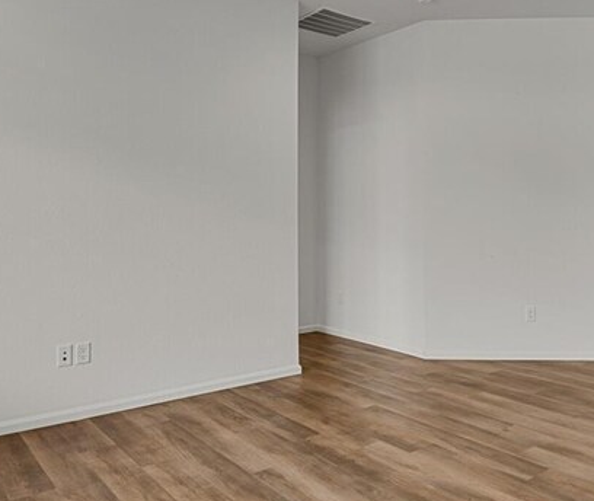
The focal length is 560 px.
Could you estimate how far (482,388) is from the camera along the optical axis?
3.86 m

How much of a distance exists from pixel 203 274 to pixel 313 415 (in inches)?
43.3

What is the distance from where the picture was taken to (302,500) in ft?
7.53

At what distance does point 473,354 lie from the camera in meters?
4.63

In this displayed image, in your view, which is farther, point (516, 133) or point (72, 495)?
point (516, 133)

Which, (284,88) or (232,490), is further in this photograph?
(284,88)

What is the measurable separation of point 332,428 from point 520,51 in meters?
3.38

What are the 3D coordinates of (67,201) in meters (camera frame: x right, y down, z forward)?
(-1.27, -0.27, 2.99)

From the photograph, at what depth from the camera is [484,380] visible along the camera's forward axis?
403cm

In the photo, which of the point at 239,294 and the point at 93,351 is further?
the point at 239,294

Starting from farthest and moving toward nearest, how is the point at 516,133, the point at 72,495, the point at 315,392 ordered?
the point at 516,133 → the point at 315,392 → the point at 72,495

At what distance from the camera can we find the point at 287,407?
134 inches

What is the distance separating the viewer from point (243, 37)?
146 inches

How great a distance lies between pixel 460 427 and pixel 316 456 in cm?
89

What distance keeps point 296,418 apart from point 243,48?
94.8 inches

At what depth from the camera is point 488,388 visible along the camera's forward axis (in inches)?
152

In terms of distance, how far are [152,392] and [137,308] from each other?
53cm

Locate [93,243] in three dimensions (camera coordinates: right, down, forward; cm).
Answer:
(-116, -4, 311)

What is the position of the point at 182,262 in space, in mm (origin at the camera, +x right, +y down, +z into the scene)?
(-725, 75, 3479)

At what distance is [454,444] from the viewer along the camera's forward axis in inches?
114

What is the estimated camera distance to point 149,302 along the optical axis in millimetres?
3341

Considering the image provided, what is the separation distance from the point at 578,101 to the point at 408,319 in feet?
7.31

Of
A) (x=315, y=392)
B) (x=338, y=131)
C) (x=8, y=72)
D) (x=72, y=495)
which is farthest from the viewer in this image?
(x=338, y=131)
